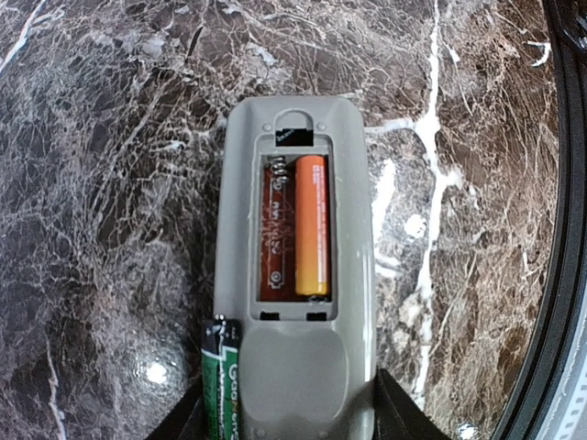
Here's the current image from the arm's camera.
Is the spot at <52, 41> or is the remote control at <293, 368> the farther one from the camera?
The spot at <52, 41>
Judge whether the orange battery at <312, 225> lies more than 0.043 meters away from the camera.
Yes
